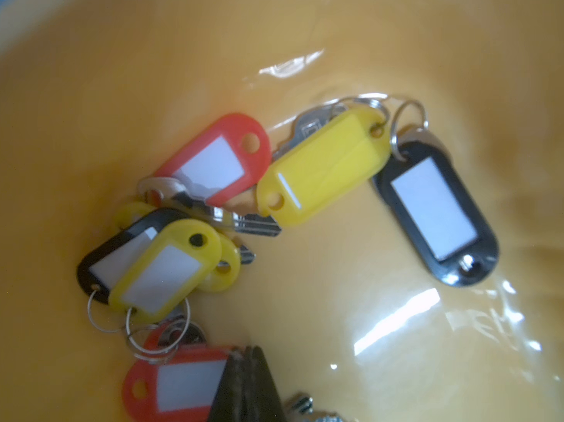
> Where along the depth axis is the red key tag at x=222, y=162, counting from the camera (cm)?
Maybe 8.7 cm.
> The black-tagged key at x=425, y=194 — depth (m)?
0.082 m, roughly.
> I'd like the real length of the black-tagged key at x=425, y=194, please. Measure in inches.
It measures roughly 1.7 in.
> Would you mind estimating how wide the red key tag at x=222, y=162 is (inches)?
Maybe 1.3 in.
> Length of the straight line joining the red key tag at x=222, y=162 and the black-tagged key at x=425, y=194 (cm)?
Somewhere around 6.6 cm.
